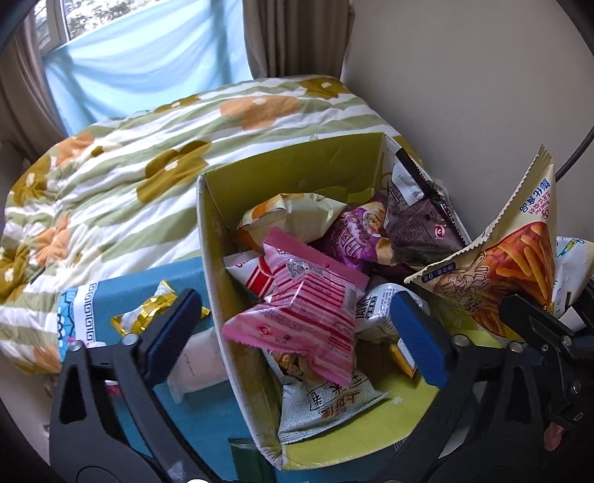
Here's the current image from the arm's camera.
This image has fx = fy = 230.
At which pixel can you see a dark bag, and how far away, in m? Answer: (420, 219), 0.181 m
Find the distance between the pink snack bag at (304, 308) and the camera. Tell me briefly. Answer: Approximately 0.163 m.
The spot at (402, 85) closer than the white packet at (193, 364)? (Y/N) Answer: N
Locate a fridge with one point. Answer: I don't see the fridge anywhere in the frame.
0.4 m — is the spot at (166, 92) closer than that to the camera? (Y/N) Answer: N
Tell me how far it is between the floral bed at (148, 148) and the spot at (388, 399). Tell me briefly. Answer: It comes to 0.929 m.
